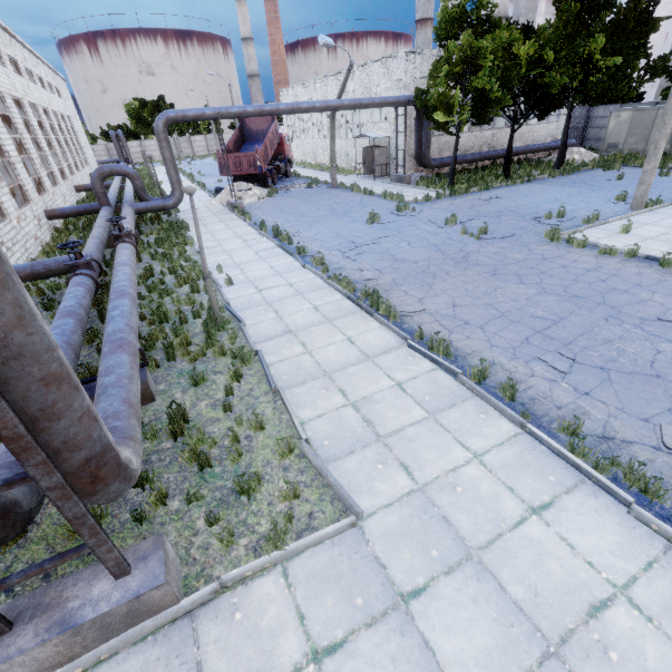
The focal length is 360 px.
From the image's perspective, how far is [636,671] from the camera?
3058 mm

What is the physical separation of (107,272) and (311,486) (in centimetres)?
1311

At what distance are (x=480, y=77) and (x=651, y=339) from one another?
65.9 ft

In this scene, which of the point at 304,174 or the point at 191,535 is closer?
the point at 191,535

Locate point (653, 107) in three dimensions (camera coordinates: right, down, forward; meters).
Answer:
(24.26, -17.42, 27.06)

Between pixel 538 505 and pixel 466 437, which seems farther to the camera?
pixel 466 437

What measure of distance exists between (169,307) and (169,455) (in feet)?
20.1

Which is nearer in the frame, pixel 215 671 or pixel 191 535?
pixel 215 671

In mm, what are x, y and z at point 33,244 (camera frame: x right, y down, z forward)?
(-14071, -4242, 16998)

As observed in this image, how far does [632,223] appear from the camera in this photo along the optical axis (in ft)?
42.4

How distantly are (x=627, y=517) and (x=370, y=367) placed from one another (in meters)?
4.45

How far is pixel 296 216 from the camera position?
19700 millimetres

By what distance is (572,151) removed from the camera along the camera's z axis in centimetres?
2918

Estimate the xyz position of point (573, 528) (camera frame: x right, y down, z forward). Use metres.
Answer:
(2.83, 2.30, 4.16)

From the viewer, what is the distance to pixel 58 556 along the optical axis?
10.5ft

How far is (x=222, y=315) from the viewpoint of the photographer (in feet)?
31.3

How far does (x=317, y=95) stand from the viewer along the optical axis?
120 feet

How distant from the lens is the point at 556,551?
13.0 feet

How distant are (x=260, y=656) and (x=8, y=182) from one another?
80.8ft

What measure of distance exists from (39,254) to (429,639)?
69.4 feet

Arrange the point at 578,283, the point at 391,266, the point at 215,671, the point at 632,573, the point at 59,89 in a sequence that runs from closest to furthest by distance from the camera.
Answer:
the point at 215,671, the point at 632,573, the point at 578,283, the point at 391,266, the point at 59,89

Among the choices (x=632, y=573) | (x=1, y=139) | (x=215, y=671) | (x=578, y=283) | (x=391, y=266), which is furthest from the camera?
(x=1, y=139)

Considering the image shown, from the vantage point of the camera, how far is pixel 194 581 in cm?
405
